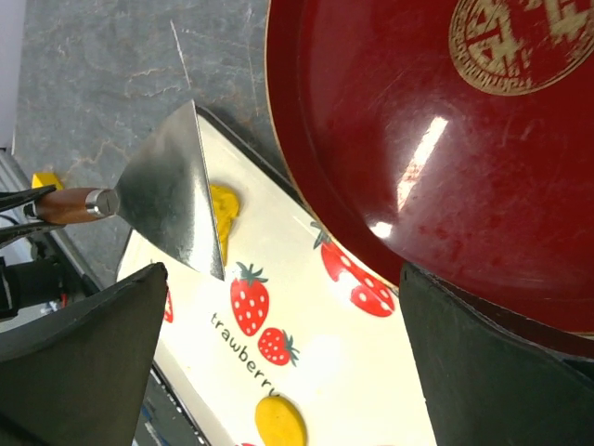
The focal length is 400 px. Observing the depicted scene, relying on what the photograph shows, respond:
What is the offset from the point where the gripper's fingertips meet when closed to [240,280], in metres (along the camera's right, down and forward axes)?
(-0.043, 0.032, 0.197)

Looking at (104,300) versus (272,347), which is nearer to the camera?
(104,300)

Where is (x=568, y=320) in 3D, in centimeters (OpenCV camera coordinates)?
(12.7, 4.5, 18.9)

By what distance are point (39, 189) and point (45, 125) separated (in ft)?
1.125

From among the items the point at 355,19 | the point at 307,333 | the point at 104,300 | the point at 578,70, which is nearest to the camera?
the point at 104,300

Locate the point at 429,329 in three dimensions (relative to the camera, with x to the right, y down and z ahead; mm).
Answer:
(38, 31, 117)

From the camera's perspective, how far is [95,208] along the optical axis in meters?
0.250

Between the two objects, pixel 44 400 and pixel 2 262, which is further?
pixel 2 262

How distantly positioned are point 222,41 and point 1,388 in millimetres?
323

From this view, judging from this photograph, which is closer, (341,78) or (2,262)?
(341,78)

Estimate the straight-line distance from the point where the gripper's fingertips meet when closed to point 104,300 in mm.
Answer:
65

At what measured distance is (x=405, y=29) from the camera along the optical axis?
23.6 centimetres

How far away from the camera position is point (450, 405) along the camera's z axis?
103mm

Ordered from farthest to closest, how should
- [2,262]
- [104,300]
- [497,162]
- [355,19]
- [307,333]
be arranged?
[2,262] → [307,333] → [355,19] → [497,162] → [104,300]

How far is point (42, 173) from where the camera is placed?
0.592 metres

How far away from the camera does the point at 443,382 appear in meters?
0.107

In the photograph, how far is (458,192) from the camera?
22.8cm

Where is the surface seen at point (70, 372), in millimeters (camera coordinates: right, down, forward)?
(-47, 31, 81)

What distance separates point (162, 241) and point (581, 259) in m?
0.213

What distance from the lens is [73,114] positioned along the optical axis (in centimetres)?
50.9

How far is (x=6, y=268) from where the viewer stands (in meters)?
0.512

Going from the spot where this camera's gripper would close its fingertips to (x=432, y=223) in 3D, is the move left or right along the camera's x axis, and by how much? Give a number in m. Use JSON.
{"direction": "right", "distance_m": 0.086}

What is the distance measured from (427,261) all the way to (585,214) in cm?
8.2

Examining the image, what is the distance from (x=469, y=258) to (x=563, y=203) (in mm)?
54

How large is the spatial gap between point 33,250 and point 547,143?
67.6 centimetres

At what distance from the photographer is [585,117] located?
7.46 inches

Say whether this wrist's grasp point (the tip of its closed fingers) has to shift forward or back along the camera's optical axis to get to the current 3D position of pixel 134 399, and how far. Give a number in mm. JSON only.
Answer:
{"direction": "back", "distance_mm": 34}
